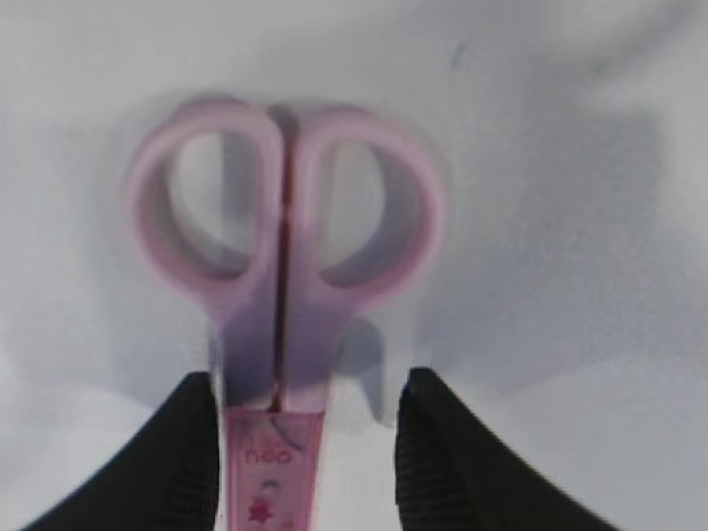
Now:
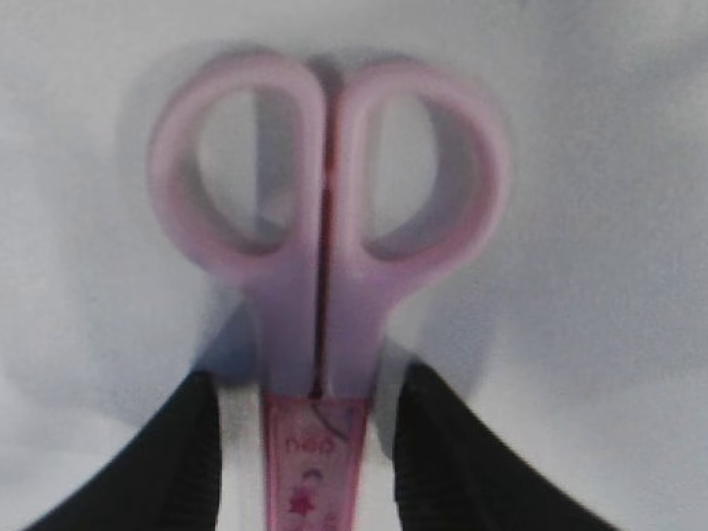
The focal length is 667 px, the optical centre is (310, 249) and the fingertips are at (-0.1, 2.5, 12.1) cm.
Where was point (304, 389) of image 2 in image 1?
[263, 403]
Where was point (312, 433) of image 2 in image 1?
[270, 445]
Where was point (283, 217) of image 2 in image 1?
[246, 246]
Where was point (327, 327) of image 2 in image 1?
[285, 347]
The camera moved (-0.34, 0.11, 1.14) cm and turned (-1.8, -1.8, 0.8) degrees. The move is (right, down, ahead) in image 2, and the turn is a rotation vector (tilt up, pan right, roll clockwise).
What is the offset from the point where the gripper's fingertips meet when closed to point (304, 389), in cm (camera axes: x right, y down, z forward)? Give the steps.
Same point in image 1: (263, 403)
Lens distortion: small
With the camera's turn undone = (263, 403) rotated by (1.8, 1.8, -0.8) degrees = (286, 381)
Parallax in x = 286 − 304 = -18 px
Pixels from centre = 286 − 310 = -24 px
Depth = (focal length × move right − pixels from centre × move ahead) / parallax = (667 × (-0.34) − (-24) × 1.14) / (-18) = (-226.78 − (-27.36)) / (-18) = -199.42 / (-18) = 11.1 cm
Right of the camera = (x − centre x) × depth / focal length = (304 − 310) × 11.1 / 667 = -0.1 cm
Down from the camera = (y − centre y) × depth / focal length = (389 − 249) × 11.1 / 667 = 2.3 cm
Offset = (right, down, depth) − fingertips = (-0.1, 2.3, 11.1) − (-0.1, 2.5, 12.1) = (0.0, -0.2, -1.0) cm
Is that point where the fingertips would close? yes
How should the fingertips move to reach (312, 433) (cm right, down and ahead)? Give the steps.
Same point in image 1: (270, 445)
Lens distortion: small
With the camera's turn undone = (270, 445) rotated by (1.8, 1.8, -0.8) degrees = (294, 423)
Parallax in x = 294 − 312 = -18 px
Pixels from centre = 294 − 310 = -16 px
Depth = (focal length × move right − pixels from centre × move ahead) / parallax = (667 × (-0.34) − (-16) × 1.14) / (-18) = (-226.78 − (-18.24)) / (-18) = -208.54 / (-18) = 11.6 cm
Right of the camera = (x − centre x) × depth / focal length = (312 − 310) × 11.6 / 667 = 0.0 cm
Down from the camera = (y − centre y) × depth / focal length = (433 − 249) × 11.6 / 667 = 3.2 cm
Offset = (right, down, depth) − fingertips = (0.0, 3.2, 11.6) − (-0.1, 2.5, 12.1) = (0.1, 0.7, -0.5) cm
Is that point where the fingertips would close? yes
